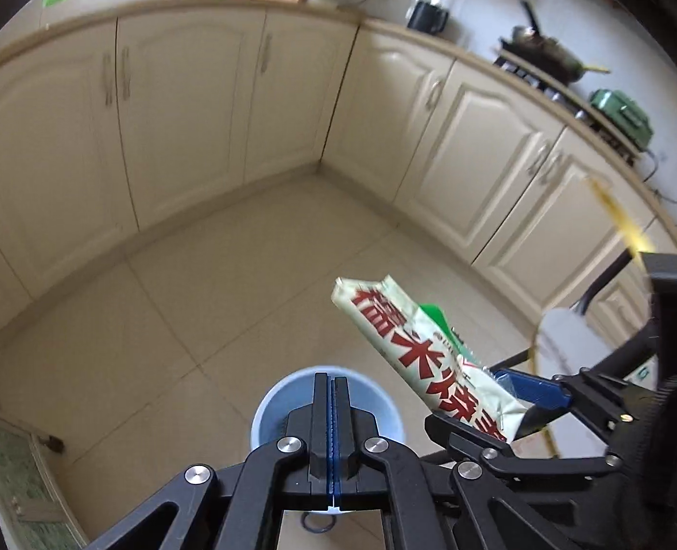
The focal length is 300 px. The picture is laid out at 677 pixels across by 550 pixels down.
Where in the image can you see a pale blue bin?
(279, 404)

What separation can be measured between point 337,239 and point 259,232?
0.307m

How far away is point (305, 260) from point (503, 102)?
907 millimetres

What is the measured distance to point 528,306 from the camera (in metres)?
1.099

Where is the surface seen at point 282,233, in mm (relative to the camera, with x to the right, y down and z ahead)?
(-213, -162, 1178)

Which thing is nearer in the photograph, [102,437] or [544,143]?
[102,437]

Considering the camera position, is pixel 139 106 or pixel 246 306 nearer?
pixel 139 106

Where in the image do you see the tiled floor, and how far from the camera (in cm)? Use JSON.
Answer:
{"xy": [182, 317], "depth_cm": 84.3}

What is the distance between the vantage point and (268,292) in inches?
38.78

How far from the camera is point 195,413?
0.674m

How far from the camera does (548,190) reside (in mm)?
852

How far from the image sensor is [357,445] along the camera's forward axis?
0.081 meters

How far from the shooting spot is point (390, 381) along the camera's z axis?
87.9 centimetres

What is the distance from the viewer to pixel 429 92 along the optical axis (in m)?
0.960

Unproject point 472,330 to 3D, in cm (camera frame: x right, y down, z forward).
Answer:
(51.5, 20.2, 109.4)

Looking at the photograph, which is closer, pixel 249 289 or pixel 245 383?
pixel 245 383

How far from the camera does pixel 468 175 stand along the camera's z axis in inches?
41.08

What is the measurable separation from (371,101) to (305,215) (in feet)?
1.849

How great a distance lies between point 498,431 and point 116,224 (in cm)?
106.1
